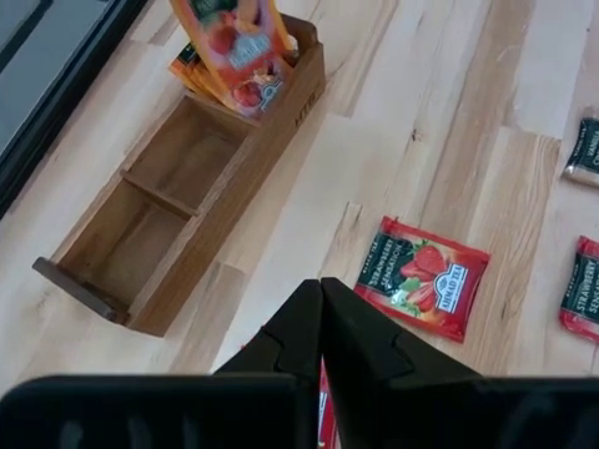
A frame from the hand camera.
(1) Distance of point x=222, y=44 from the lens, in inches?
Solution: 10.9 inches
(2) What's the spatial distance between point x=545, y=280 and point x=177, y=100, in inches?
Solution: 11.2 inches
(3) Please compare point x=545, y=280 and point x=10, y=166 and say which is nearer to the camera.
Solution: point x=545, y=280
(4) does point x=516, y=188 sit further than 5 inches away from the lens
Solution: yes
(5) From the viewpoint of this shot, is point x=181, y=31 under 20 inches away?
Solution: yes
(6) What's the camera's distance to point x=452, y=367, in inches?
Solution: 2.5 inches
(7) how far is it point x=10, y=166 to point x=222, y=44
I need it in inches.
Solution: 8.5 inches
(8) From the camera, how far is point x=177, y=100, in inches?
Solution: 11.8 inches
